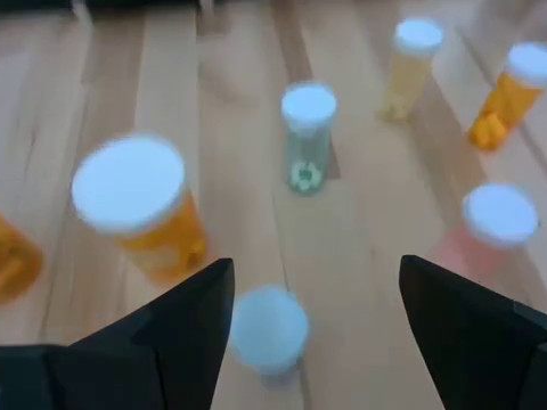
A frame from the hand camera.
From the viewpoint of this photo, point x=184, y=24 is 0.318 meters away.
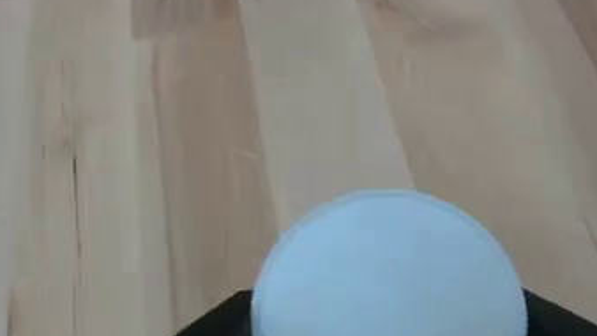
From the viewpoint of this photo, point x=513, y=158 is 0.174 meters away.
